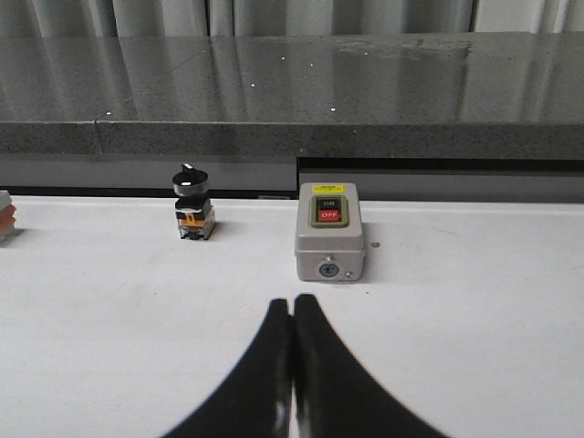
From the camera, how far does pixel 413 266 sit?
15.86 inches

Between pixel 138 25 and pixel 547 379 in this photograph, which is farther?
pixel 138 25

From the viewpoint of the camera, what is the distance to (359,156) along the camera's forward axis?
1.570 feet

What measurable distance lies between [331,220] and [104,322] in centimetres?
20.0

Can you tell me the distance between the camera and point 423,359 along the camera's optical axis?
1.017ft

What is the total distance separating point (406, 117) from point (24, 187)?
0.47 metres

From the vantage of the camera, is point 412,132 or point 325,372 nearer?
point 325,372

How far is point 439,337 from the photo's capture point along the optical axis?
0.33 meters

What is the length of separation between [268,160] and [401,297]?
22.2 cm

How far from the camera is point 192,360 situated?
31.9cm

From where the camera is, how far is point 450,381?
0.961ft

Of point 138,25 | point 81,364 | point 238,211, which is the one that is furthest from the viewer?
point 138,25

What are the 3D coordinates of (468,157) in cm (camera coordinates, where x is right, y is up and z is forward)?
(18.0, 5.4, 46.7)

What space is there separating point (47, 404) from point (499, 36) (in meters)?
0.96

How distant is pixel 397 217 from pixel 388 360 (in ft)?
0.66

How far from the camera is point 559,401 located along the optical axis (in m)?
0.28

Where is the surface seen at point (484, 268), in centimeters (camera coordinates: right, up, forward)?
(16.7, -5.2, 39.6)

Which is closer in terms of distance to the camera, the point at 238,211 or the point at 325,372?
the point at 325,372

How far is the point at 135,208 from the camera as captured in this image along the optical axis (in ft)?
1.71

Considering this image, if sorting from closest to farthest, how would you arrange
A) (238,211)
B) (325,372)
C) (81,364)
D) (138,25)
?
(325,372) → (81,364) → (238,211) → (138,25)

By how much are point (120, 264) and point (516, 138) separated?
0.41m

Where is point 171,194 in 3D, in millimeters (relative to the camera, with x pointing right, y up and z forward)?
(-152, 18, 545)

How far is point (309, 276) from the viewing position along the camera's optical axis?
1.270 ft
